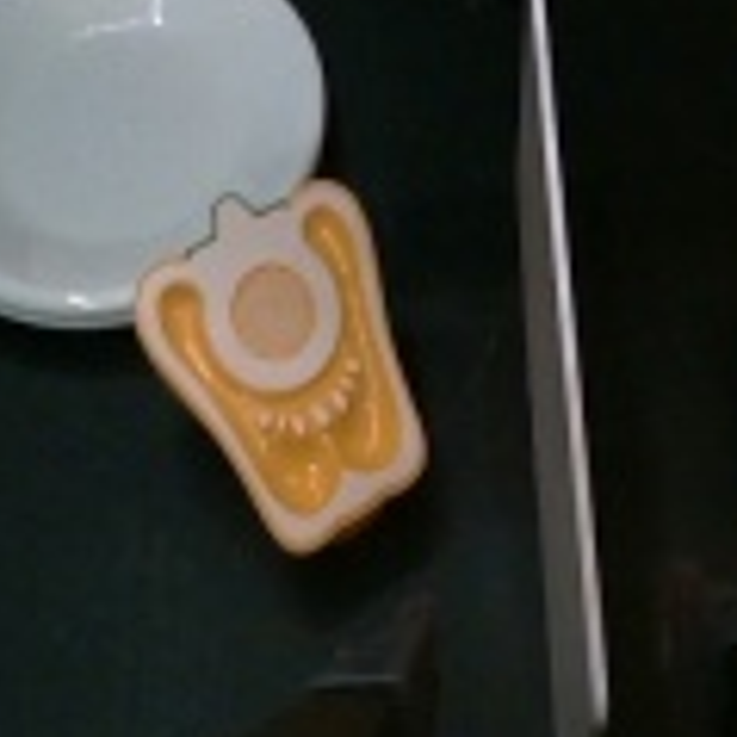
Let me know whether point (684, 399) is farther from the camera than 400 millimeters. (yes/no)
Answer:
No.
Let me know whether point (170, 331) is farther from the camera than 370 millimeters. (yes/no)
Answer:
No.
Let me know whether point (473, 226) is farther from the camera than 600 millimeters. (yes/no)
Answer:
No.
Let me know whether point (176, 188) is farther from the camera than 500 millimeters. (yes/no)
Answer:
No.
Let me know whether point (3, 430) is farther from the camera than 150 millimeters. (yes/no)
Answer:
Yes.
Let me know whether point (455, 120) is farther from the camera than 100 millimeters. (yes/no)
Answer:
Yes.
